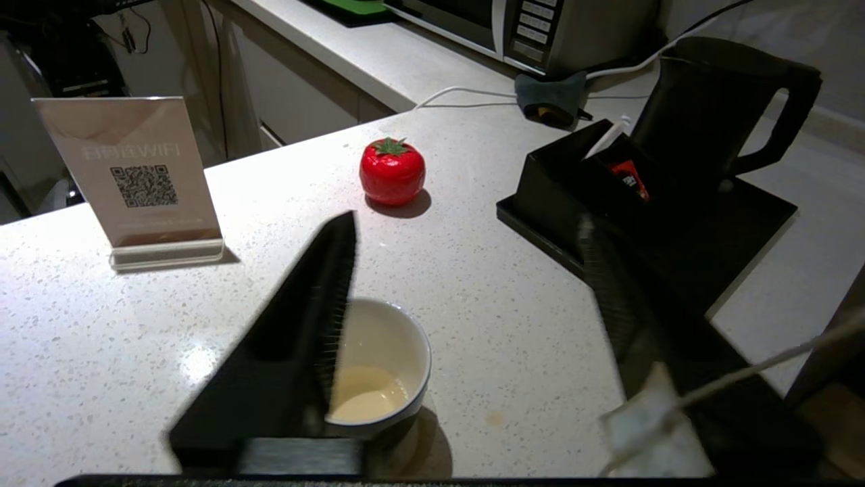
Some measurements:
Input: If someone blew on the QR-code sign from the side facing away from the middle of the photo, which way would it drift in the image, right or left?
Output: Right
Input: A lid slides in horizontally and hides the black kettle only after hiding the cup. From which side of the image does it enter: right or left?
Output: Left
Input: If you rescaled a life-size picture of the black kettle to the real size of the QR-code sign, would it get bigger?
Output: No
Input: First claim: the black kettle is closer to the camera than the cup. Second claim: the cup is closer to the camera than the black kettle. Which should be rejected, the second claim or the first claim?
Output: The first claim
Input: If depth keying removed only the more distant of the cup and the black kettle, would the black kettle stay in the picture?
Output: No
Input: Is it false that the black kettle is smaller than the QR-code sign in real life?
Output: Yes
